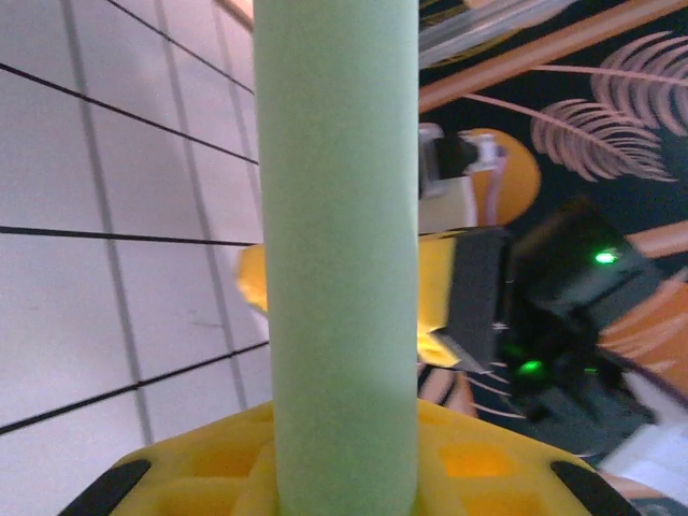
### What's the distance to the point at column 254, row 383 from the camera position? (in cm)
38.2 cm

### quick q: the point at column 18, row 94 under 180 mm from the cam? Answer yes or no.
no

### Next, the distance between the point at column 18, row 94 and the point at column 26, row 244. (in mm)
94 mm

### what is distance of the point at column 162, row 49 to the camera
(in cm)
38.5 cm

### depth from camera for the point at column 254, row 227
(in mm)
451 mm

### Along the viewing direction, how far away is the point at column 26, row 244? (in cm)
23.1 cm

